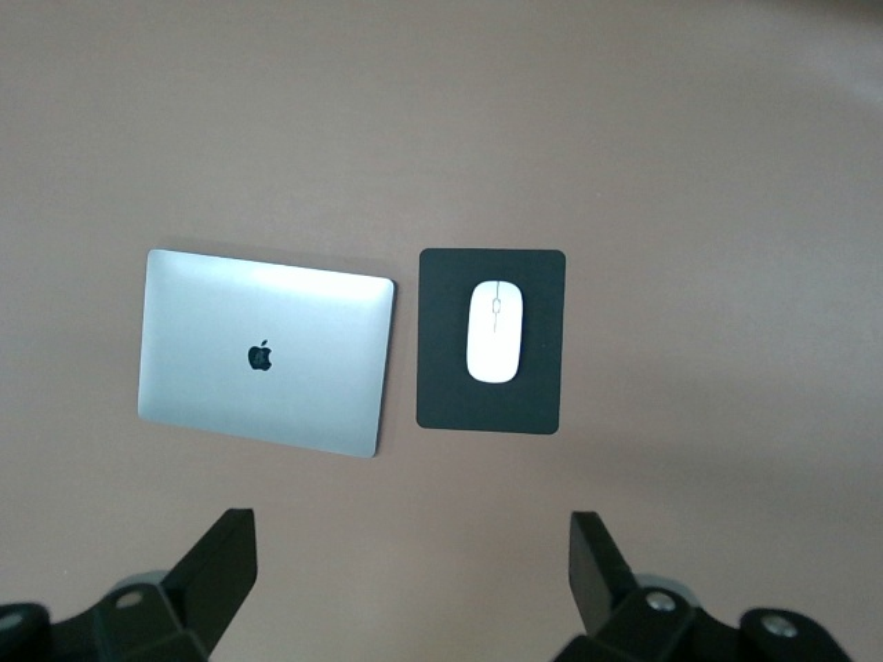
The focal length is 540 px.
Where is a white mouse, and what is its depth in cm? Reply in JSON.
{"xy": [494, 306], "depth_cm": 59.5}
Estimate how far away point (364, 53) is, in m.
0.601
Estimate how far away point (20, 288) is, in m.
0.670
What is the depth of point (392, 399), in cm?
63.0
